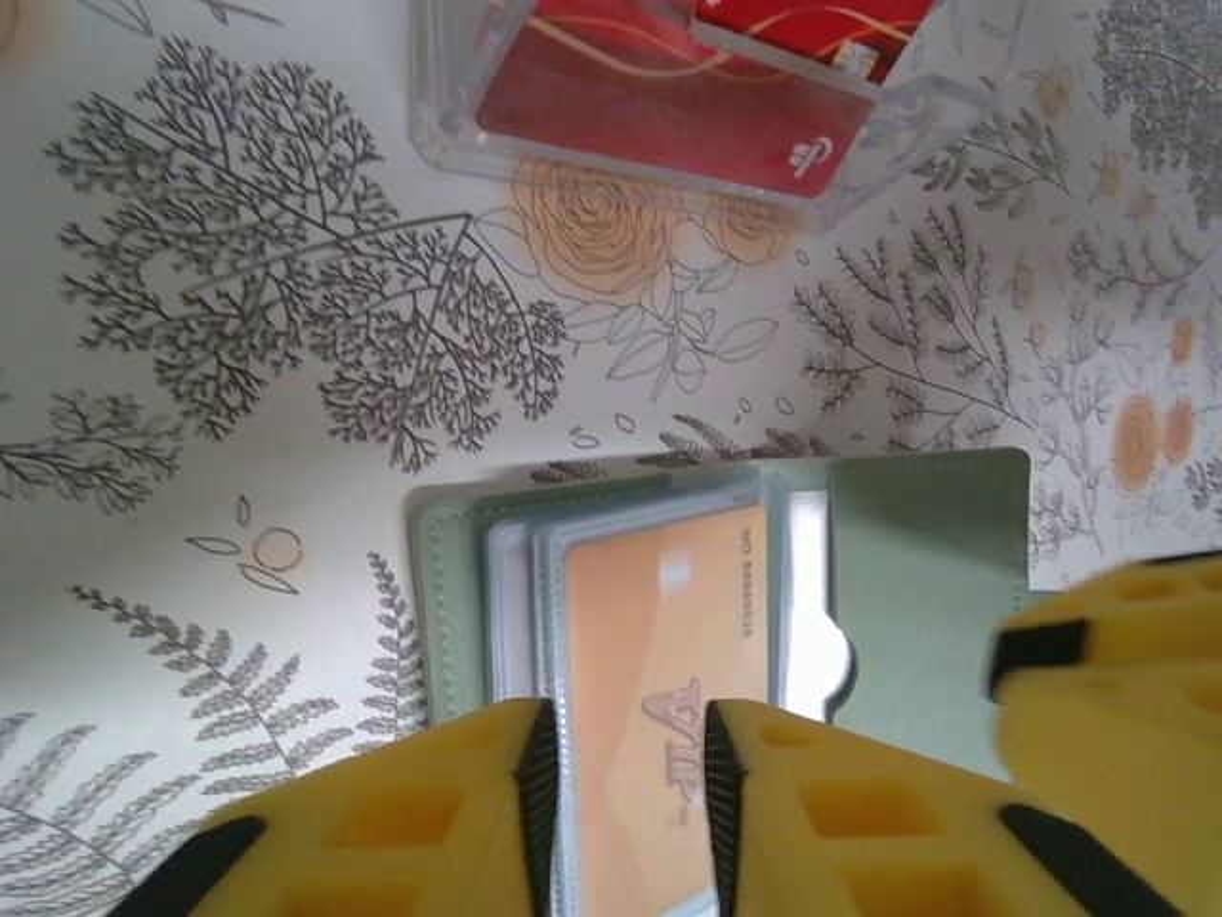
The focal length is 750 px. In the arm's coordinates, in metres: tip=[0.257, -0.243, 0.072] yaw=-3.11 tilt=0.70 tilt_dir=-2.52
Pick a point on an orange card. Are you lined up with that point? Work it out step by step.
Orange card: at (669, 600)
Where the gripper would land, going straight down: (454, 621)
Gap right in the picture ≈ 0.041 m
Gap up in the picture ≈ 0.001 m
Picture right, in the arm's axes = (cos(yaw), sin(yaw)) = (cos(-3.11), sin(-3.11)) = (-1.000, -0.032)
Picture up, in the arm's axes = (-sin(yaw), cos(yaw)) = (0.032, -1.000)
Move = gap right * picture right + gap up * picture up = 0.041 * (-1.000, -0.032) + 0.001 * (0.032, -1.000) = (-0.041, -0.002) m
Goal = tip + move = (0.257, -0.243) + (-0.041, -0.002) = (0.216, -0.245) m
Length of the move = sqrt((-0.041)^2 + (-0.002)^2) = 0.041 m
Lined up (within 0.02 m)? 0.041 >= 0.02, so no
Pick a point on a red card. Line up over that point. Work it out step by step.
Red card: at (604, 77)
Where the gripper would land, going straight down: (454, 621)
Gap right in the picture ≈ 0.023 m
Gap up in the picture ≈ 0.098 m
Picture right, in the arm's axes = (cos(yaw), sin(yaw)) = (cos(-3.11), sin(-3.11)) = (-1.000, -0.032)
Picture up, in the arm's axes = (-sin(yaw), cos(yaw)) = (0.032, -1.000)
Move = gap right * picture right + gap up * picture up = 0.023 * (-1.000, -0.032) + 0.098 * (0.032, -1.000) = (-0.020, -0.099) m
Goal = tip + move = (0.257, -0.243) + (-0.020, -0.099) = (0.237, -0.342) m
Length of the move = sqrt((-0.020)^2 + (-0.099)^2) = 0.101 m
Lined up to begin with (within 0.02 m)? 0.101 >= 0.02, so no
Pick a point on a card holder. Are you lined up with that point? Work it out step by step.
Card holder: at (927, 526)
Where the gripper would land, going straight down: (454, 621)
Gap right in the picture ≈ 0.122 m
Gap up in the picture ≈ 0.008 m
Picture right, in the arm's axes = (cos(yaw), sin(yaw)) = (cos(-3.11), sin(-3.11)) = (-1.000, -0.032)
Picture up, in the arm's axes = (-sin(yaw), cos(yaw)) = (0.032, -1.000)
Move = gap right * picture right + gap up * picture up = 0.122 * (-1.000, -0.032) + 0.008 * (0.032, -1.000) = (-0.122, -0.012) m
Goal = tip + move = (0.257, -0.243) + (-0.122, -0.012) = (0.135, -0.255) m
Length of the move = sqrt((-0.122)^2 + (-0.012)^2) = 0.123 m
Lined up (within 0.02 m)? 0.123 >= 0.02, so no
